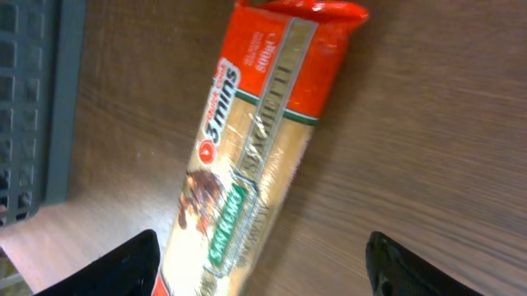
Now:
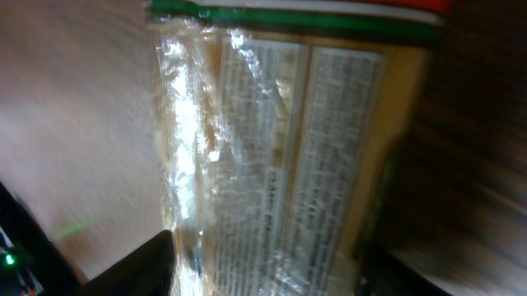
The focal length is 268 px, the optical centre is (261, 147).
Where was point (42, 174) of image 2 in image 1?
out of view
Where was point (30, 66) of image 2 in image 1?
hidden
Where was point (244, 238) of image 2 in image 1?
out of view
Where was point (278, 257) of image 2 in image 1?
out of view
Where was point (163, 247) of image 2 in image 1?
on the gripper
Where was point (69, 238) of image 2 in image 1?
out of view
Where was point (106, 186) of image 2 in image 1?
out of view
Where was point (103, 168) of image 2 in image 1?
out of view
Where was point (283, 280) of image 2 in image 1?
out of view
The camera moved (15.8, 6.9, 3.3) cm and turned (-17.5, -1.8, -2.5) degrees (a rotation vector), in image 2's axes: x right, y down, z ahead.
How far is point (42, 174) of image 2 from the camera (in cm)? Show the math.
Match in image 1: out of view, so can't triangulate
Depth ≈ 29.1 cm
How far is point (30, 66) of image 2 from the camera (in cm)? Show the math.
Match in image 1: hidden, so can't triangulate
Depth ≈ 22.3 cm
